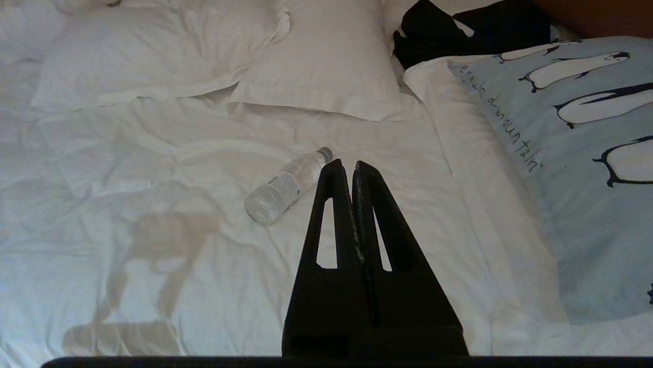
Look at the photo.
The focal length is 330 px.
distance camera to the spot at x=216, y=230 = 570 mm
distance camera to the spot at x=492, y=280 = 477 mm
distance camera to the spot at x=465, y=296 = 474 mm
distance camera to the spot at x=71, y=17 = 1066 mm
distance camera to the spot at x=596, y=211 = 352 mm
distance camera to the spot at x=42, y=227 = 588 mm
